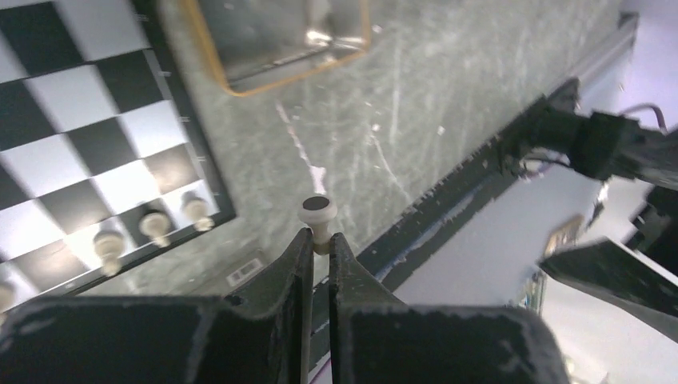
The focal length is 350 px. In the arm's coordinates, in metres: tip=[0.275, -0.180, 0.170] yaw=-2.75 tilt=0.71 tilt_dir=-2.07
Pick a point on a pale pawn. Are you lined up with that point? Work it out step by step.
Pale pawn: pixel (318, 216)
Going straight down, the gripper lands at: (215, 137)
Gap right in the image: about -0.007 m (measured parallel to the ground, though from here the point appears right of the landing spot)
Gap up in the image: about 0.016 m (measured parallel to the ground, though from here the point appears below the landing spot)
Image right, in the arm's axes = (cos(yaw), sin(yaw)) = (cos(-2.75), sin(-2.75)) = (-0.924, -0.382)
Image up, in the arm's axes = (-sin(yaw), cos(yaw)) = (0.382, -0.924)
Move = gap right * image right + gap up * image up = -0.007 * (-0.924, -0.382) + 0.016 * (0.382, -0.924) = (0.013, -0.012) m
Goal = tip + move = (0.275, -0.180) + (0.013, -0.012) = (0.288, -0.192) m
Distance to move = sqrt(0.013^2 + (-0.012)^2) = 0.018 m
Lined up (within 0.02 m)? 0.018 < 0.02, so yes
